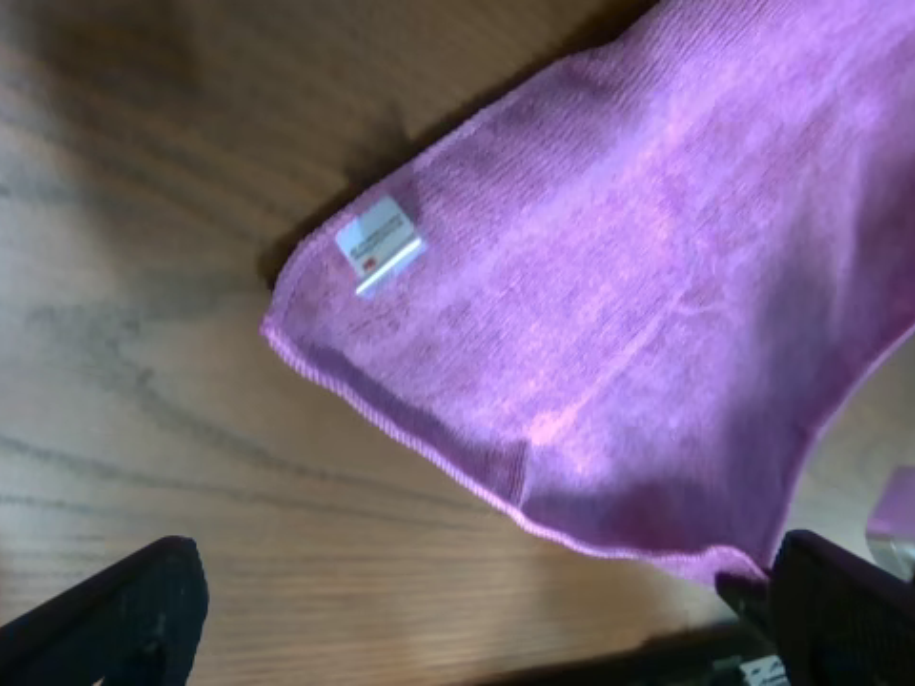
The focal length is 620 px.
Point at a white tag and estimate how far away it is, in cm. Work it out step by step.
Location: (380, 244)
Opposite edges: (352, 263), (408, 221)
Size in the image = sqrt((408 - 352)^2 + (263 - 221)^2) = 70 px
True size: about 2.1 cm
Distance = focal length * true size / size in the image = 620 * 2.1 / 70 = 18.6 cm
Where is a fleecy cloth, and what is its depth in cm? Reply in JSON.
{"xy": [696, 225], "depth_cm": 24.5}
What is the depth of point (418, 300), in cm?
19.9
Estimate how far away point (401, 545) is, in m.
0.25
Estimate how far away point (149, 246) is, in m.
0.15
